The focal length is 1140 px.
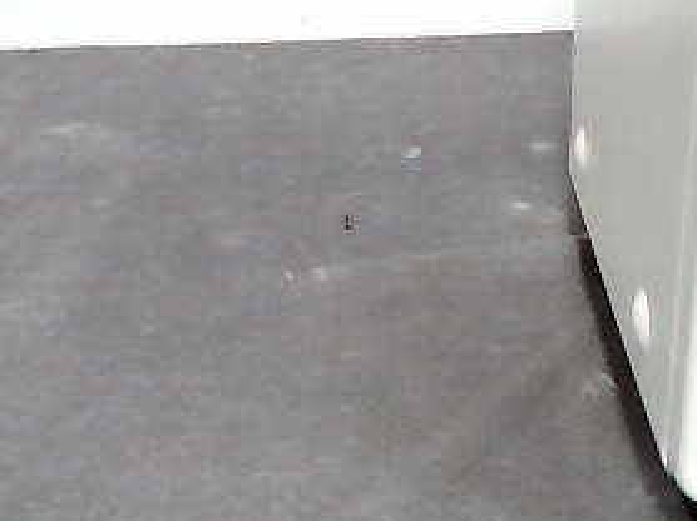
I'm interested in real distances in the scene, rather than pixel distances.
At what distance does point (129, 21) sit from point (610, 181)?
0.455 meters

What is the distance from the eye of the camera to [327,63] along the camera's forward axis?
68.6 centimetres

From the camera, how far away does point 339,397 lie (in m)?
0.373

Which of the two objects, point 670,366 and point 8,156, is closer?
point 670,366

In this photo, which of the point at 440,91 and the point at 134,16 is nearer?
the point at 440,91

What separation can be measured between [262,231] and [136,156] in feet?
0.371

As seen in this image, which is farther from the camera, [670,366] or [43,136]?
[43,136]

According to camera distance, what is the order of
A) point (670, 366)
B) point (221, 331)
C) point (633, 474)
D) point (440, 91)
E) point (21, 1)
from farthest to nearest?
point (21, 1)
point (440, 91)
point (221, 331)
point (633, 474)
point (670, 366)

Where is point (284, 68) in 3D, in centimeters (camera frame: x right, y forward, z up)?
(-3.6, 68.2, 11.0)

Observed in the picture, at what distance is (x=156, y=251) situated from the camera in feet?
1.577

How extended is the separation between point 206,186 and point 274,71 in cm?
16.6

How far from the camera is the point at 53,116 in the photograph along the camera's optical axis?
2.087 feet

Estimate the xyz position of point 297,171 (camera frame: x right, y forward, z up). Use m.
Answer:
(-0.024, 0.545, 0.041)

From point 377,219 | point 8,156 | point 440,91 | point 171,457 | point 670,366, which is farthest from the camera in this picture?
point 440,91

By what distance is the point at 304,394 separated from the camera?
377 mm

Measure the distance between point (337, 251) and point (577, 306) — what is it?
106 mm

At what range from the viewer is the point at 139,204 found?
524 millimetres

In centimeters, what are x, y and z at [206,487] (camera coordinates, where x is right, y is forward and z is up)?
(-4.2, 33.6, -6.7)

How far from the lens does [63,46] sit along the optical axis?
0.747 metres

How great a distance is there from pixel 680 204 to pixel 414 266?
200 mm

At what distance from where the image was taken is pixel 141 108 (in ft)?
2.097

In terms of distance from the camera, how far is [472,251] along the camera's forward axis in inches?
18.11

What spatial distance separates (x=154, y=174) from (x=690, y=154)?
34.7cm
